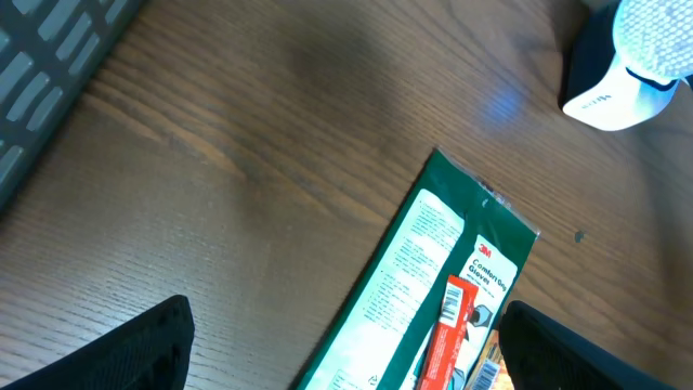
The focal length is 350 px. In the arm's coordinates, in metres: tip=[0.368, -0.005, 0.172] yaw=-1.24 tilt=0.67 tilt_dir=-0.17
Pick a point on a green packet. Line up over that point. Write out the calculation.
Green packet: pixel (458, 233)
Where the gripper would land: (260, 267)
Gap right in the picture ≈ 0.169 m
Gap up in the picture ≈ 0.029 m
Picture right, in the arm's axes = (cos(yaw), sin(yaw)) = (cos(-1.24), sin(-1.24)) = (0.325, -0.946)
Picture up, in the arm's axes = (-sin(yaw), cos(yaw)) = (0.946, 0.325)
Move = gap right × picture right + gap up × picture up = 0.169 × (0.325, -0.946) + 0.029 × (0.946, 0.325) = (0.082, -0.150) m
Goal = tip + move = (0.368, -0.005) + (0.082, -0.150) = (0.450, -0.155) m
Distance to move = √(0.082² + (-0.150)²) = 0.171 m
Lined up before moving (within 0.02 m)? 0.171 ≥ 0.02, so no
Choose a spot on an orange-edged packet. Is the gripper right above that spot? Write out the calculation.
Orange-edged packet: pixel (460, 290)
Where the gripper would land: (260, 267)
Gap right in the picture ≈ 0.166 m
Gap up in the picture ≈ -0.020 m
Picture right, in the arm's axes = (cos(yaw), sin(yaw)) = (cos(-1.24), sin(-1.24)) = (0.325, -0.946)
Picture up, in the arm's axes = (-sin(yaw), cos(yaw)) = (0.946, 0.325)
Move = gap right × picture right + gap up × picture up = 0.166 × (0.325, -0.946) + (-0.020) × (0.946, 0.325) = (0.035, -0.164) m
Goal = tip + move = (0.368, -0.005) + (0.035, -0.164) = (0.403, -0.169) m
Distance to move = √(0.035² + (-0.164)²) = 0.168 m
Lined up (within 0.02 m)? 0.168 ≥ 0.02, so no
